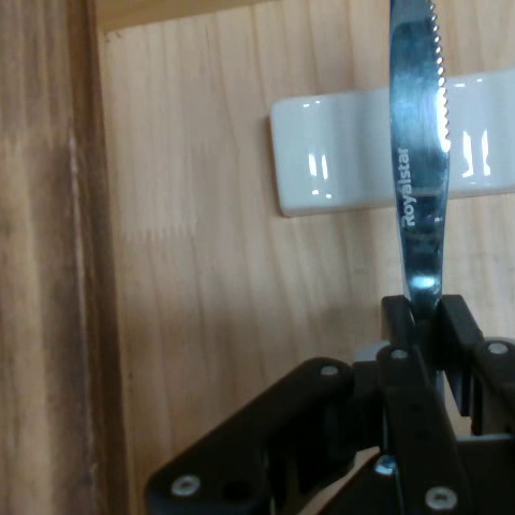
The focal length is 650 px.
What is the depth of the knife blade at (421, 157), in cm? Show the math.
Physical size ~ 1.6 cm
Edges: (392, 159), (449, 157)
Size in the image = sqrt((449 - 392)**2 + (159 - 157)**2) = 57 px
Distance from the camera = focal length * physical size / size in the image = 650 * 1.6 / 57 = 18.2 cm
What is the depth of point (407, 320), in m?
0.178
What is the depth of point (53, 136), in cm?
16.6
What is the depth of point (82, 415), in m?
0.156
